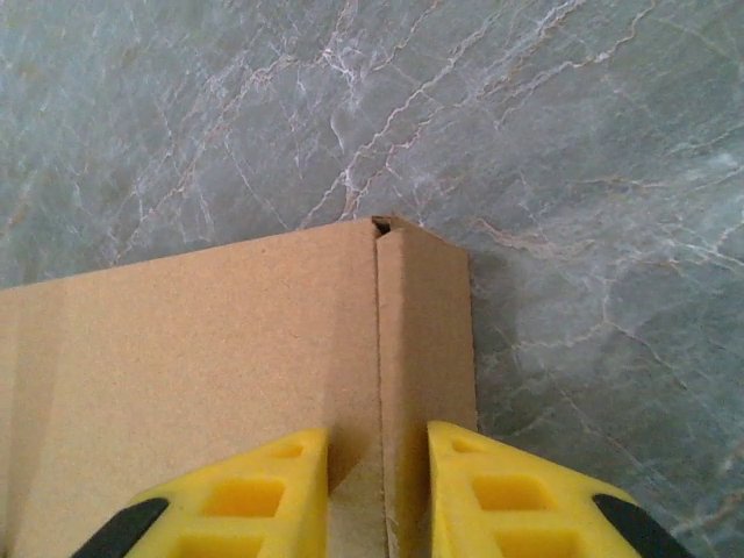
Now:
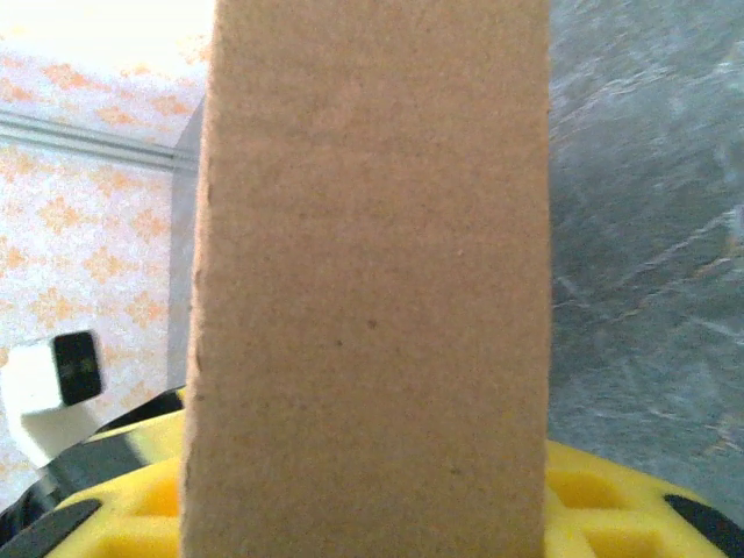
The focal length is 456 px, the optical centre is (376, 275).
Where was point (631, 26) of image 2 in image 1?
[266, 22]
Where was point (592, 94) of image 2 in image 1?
[244, 83]
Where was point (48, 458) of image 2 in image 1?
out of view
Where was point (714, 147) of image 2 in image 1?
[329, 119]
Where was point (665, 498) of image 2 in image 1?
on the gripper
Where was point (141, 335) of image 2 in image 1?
out of view
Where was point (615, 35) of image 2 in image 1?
[256, 30]
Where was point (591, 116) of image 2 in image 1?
[245, 103]
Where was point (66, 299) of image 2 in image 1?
out of view
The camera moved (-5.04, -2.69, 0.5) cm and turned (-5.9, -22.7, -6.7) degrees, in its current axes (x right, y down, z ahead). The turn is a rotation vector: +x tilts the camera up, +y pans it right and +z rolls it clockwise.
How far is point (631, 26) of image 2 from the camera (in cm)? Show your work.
In image 1: (266, 22)
Lens distortion: small
With the camera's turn undone = (266, 22) rotated by (5.9, 22.7, 6.7) degrees = (483, -44)
Disparity in x = 483 − 631 = -148 px
Pixels from centre = 483 − 376 = 107 px
Depth = (focal length × move right − pixels from centre × move ahead) ÷ disparity = (456 × (-5.04) − 107 × 0.5) ÷ (-148) = (-2298.24 − 53.5) ÷ (-148) = -2351.74 ÷ (-148) = 15.9 cm
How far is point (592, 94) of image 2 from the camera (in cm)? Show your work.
In image 1: (244, 83)
Lens distortion: small
With the camera's turn undone = (244, 83) rotated by (5.9, 22.7, 6.7) degrees = (453, 26)
Disparity in x = 453 − 592 = -139 px
Pixels from centre = 453 − 376 = 77 px
Depth = (focal length × move right − pixels from centre × move ahead) ÷ disparity = (456 × (-5.04) − 77 × 0.5) ÷ (-139) = (-2298.24 − 38.5) ÷ (-139) = -2336.74 ÷ (-139) = 16.8 cm
